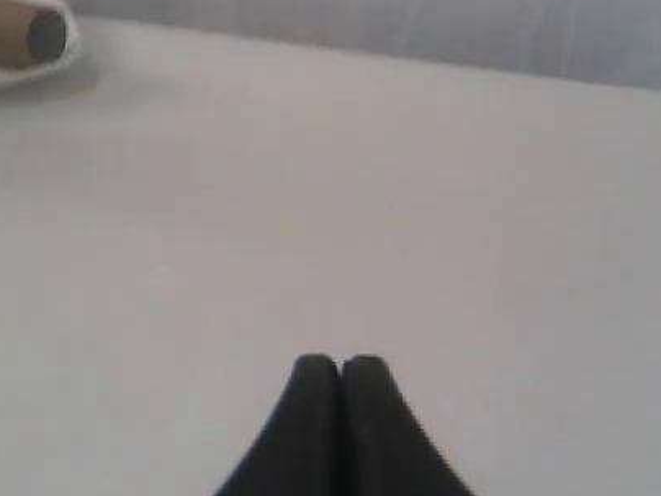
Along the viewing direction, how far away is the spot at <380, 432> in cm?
9.4 centimeters
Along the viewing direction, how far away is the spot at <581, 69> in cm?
69.3 centimeters
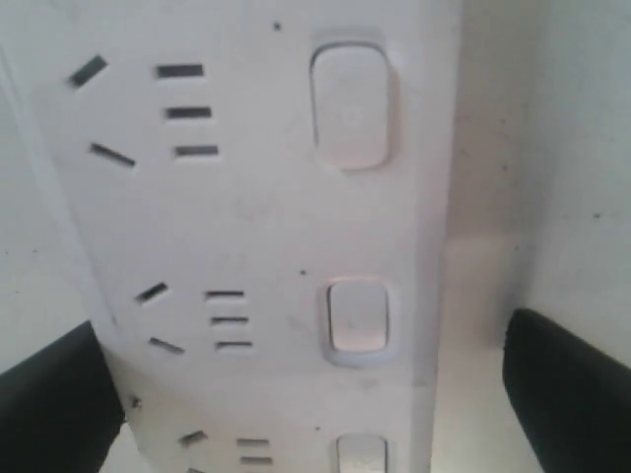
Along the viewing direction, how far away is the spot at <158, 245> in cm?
8.5 centimeters
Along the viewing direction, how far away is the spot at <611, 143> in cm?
10.2 centimeters
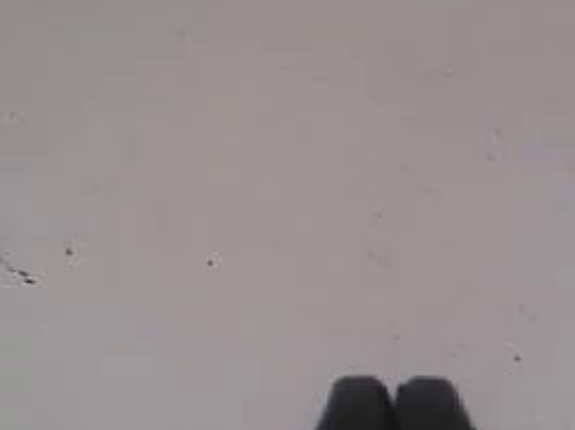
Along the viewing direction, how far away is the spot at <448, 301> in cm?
33.7 centimeters
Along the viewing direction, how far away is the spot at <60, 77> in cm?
38.6 centimeters
